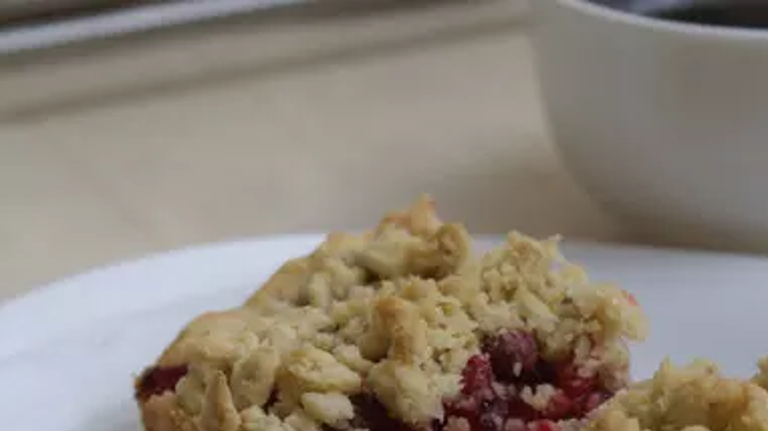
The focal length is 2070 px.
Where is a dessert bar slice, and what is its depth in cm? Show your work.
Position in the image: (390, 359)
Edge pixels: (144, 411), (640, 311)
Span in pixels = sqrt((640 - 144)^2 + (411 - 311)^2) = 506 px
Actual span: about 8.0 cm
Distance from the camera = focal length * actual span / span in pixels = 2070 * 8.0 / 506 = 32.7 cm
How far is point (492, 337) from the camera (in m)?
0.329
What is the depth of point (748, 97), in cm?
37.2
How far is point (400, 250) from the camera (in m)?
0.348
